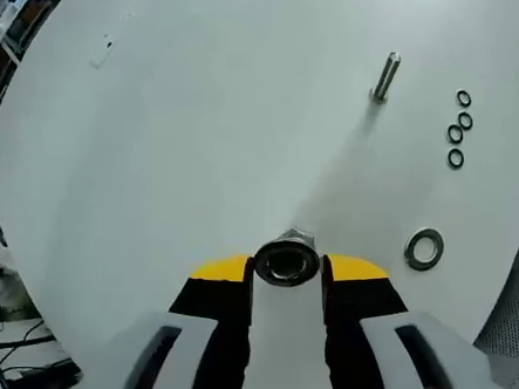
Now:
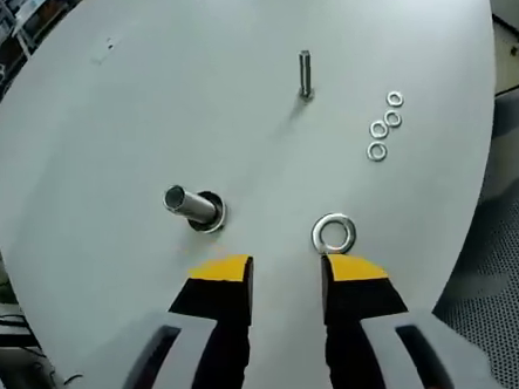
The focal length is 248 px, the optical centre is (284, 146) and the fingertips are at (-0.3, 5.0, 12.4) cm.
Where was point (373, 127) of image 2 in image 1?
[448, 130]
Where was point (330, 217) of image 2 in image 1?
[422, 232]
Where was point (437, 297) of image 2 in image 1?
[492, 307]
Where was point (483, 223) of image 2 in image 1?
out of view
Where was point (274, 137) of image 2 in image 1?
[353, 149]
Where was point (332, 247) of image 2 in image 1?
[422, 261]
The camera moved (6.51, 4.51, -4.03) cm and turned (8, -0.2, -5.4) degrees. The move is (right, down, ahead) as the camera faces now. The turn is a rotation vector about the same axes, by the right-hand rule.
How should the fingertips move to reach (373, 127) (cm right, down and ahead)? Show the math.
Same point in image 1: (448, 130)
Lens distortion: too large to triangulate
Depth by eye: about 23.2 cm
Right of the camera: about 8.7 cm
Down from the camera: about -1.9 cm
From the fingertips = (right, down, depth) - fingertips = (8.7, -1.9, 23.2) - (-0.3, 5.0, 12.4) = (9.0, -6.9, 10.8) cm
Between the fingers? no
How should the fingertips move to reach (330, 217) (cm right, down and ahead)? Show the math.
Same point in image 1: (422, 232)
Lens distortion: too large to triangulate
Depth by eye: about 20.0 cm
Right of the camera: about 3.9 cm
Down from the camera: about 6.0 cm
From the fingertips = (right, down, depth) - fingertips = (3.9, 6.0, 20.0) - (-0.3, 5.0, 12.4) = (4.2, 1.0, 7.6) cm
Between the fingers? no
